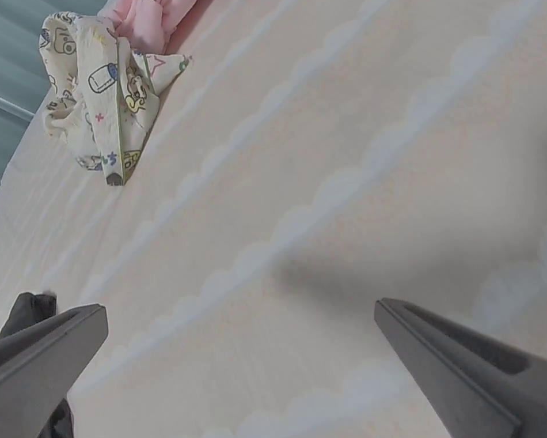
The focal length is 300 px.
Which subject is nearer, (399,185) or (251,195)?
(399,185)

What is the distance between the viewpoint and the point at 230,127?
19.5 cm

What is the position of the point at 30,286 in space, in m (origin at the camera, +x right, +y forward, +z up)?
(-0.371, 0.380, -0.124)

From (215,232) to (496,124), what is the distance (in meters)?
0.15

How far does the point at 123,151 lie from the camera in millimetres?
244

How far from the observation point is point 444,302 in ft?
0.34

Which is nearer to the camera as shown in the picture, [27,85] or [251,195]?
[251,195]

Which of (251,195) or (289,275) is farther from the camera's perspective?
(251,195)

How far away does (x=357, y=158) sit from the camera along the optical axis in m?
0.14

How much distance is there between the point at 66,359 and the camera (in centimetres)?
6.8

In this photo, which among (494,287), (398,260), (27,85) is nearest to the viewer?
(494,287)

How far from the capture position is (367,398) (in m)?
0.11

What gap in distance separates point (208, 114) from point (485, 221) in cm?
18.9

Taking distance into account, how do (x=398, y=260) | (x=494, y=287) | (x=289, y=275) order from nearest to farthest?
1. (x=494, y=287)
2. (x=398, y=260)
3. (x=289, y=275)

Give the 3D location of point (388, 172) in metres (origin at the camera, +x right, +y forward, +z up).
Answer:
(0.050, 0.126, 0.019)

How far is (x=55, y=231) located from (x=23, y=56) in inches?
58.13

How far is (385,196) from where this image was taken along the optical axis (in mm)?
124

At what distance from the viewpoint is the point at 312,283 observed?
0.14 meters

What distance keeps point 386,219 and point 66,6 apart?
66.40 inches

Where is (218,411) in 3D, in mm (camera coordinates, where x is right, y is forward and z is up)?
(-25, 144, -101)

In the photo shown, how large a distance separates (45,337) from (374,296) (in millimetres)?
112

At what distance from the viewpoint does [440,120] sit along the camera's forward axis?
116mm

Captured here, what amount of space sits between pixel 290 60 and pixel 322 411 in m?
0.19
